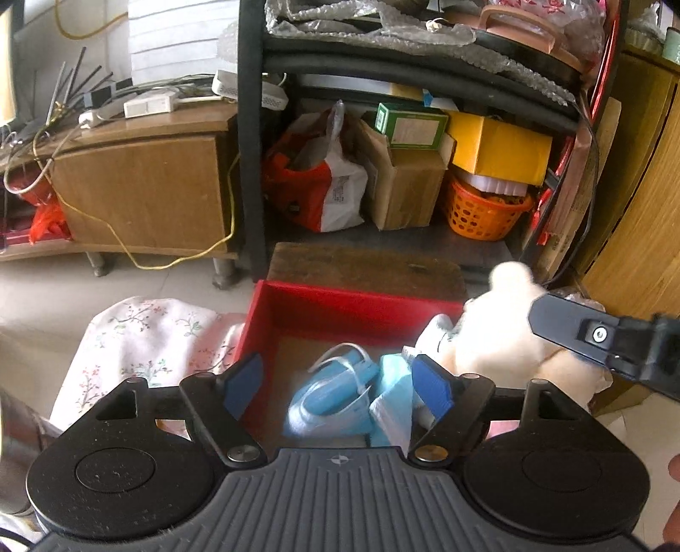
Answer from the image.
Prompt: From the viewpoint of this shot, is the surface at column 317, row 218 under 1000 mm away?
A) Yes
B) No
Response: A

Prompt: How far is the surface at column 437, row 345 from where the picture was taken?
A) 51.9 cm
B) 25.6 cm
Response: B

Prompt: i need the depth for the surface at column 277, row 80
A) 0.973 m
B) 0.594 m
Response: B

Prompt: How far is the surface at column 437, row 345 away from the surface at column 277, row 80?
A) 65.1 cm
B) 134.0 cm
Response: A

